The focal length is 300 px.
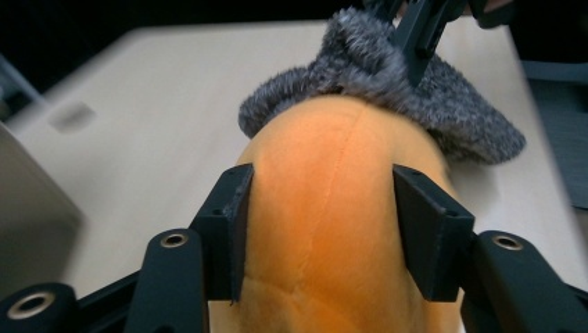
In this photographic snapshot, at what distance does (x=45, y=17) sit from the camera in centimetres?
199.0

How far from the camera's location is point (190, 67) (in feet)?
1.41

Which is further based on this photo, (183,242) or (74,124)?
(74,124)

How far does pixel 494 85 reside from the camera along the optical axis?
0.29 metres

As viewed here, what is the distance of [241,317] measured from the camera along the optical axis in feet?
0.26

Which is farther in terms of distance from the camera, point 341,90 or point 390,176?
point 341,90

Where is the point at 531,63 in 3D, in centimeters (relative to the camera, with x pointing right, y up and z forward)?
(91.8, 40.0, 115.3)

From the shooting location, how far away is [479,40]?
350 mm

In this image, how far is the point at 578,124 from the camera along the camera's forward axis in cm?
105.9

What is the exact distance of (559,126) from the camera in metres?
1.06

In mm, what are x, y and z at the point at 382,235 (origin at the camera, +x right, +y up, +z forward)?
(24, -19, 84)

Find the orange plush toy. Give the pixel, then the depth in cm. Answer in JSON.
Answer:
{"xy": [326, 208], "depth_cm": 8.3}

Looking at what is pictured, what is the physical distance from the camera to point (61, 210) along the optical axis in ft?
0.83

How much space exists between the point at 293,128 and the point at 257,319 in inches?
2.33

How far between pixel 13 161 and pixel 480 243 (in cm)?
26.9

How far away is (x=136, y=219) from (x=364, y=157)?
0.23m

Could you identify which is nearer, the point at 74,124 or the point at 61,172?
the point at 61,172

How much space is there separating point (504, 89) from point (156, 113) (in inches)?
14.79
